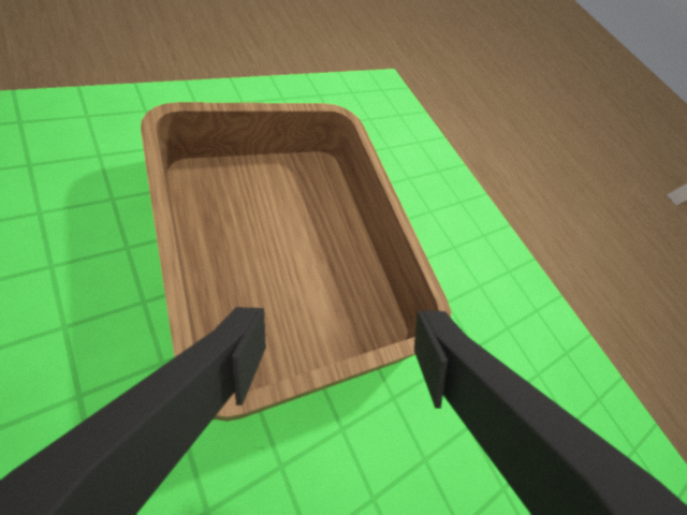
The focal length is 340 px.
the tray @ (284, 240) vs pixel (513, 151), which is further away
pixel (513, 151)
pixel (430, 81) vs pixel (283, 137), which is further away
pixel (430, 81)
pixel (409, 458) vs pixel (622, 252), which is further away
pixel (622, 252)
